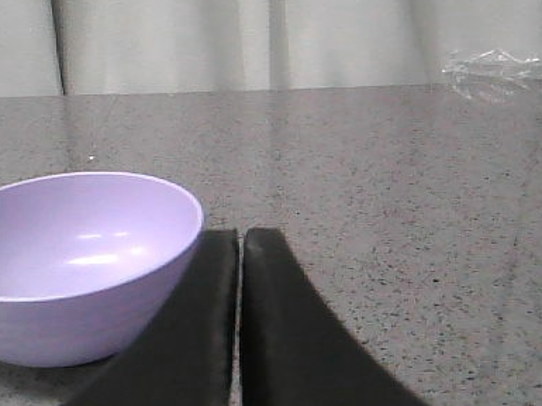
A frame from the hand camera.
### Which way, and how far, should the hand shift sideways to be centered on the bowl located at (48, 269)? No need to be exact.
10 centimeters to the left to line up with the bowl located at (48, 269).

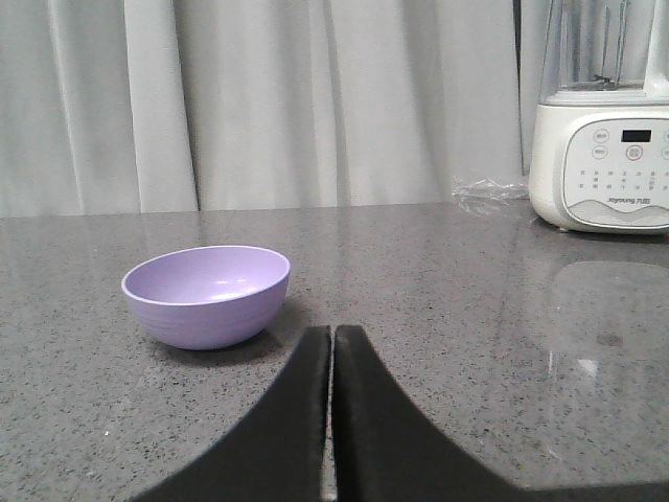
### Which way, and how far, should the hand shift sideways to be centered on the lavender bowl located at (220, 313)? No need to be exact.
8 centimeters to the left to line up with the lavender bowl located at (220, 313).

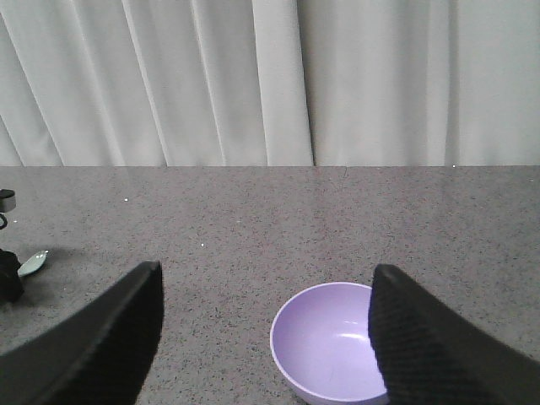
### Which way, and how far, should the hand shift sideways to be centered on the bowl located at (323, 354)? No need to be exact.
6 centimeters to the right to line up with the bowl located at (323, 354).

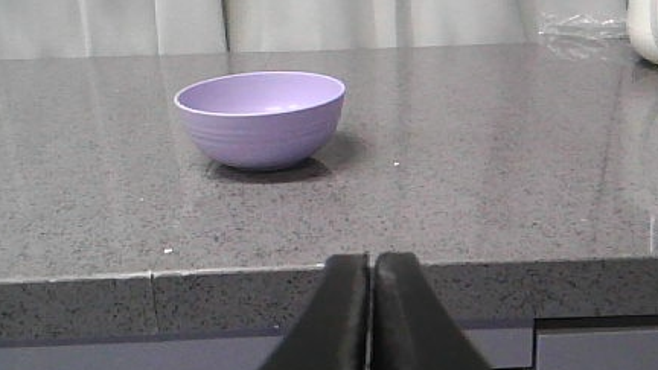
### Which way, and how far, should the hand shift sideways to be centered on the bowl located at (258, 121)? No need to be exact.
8 centimeters to the left to line up with the bowl located at (258, 121).

